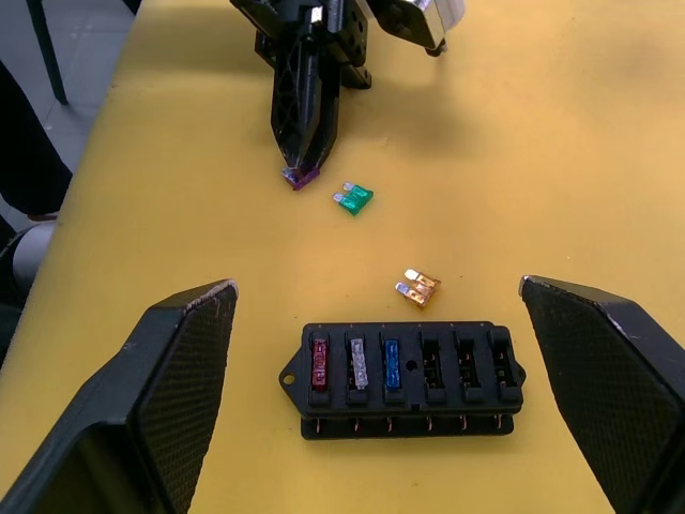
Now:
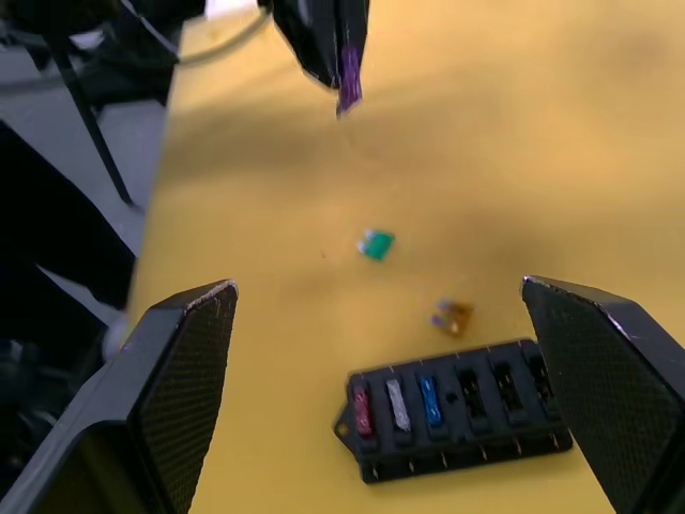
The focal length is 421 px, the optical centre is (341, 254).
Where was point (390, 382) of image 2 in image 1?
[354, 340]
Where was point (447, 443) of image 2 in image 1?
[400, 409]
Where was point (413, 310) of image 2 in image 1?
[381, 272]
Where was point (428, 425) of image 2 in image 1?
[385, 388]
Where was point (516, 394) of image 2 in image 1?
[475, 372]
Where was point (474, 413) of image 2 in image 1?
[431, 384]
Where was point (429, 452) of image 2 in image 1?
[378, 415]
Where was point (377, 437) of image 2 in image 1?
[329, 392]
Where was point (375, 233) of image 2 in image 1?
[353, 188]
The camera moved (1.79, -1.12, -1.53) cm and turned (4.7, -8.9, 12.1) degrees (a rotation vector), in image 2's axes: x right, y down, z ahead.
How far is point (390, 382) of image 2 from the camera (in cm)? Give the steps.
In image 1: (354, 340)
Lens distortion: small
With the camera's turn undone = (354, 340) rotated by (-4.7, 8.9, -12.1) degrees = (443, 367)
Disparity in x = 443 - 390 = 53 px
Pixels from centre = 443 - 341 = 102 px
Depth = (focal length * move right - pixels from centre * move ahead) / disparity = (421 * 1.79 - 102 * (-1.53)) / 53 = (753.59 - (-156.06)) / 53 = 909.65 / 53 = 17.2 cm
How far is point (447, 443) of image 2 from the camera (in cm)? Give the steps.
In image 1: (400, 409)
Lens distortion: small
With the camera's turn undone = (400, 409) rotated by (-4.7, 8.9, -12.1) degrees = (510, 432)
Disparity in x = 510 - 447 = 63 px
Pixels from centre = 510 - 341 = 169 px
Depth = (focal length * move right - pixels from centre * move ahead) / disparity = (421 * 1.79 - 169 * (-1.53)) / 63 = (753.59 - (-258.57)) / 63 = 1012.16 / 63 = 16.1 cm
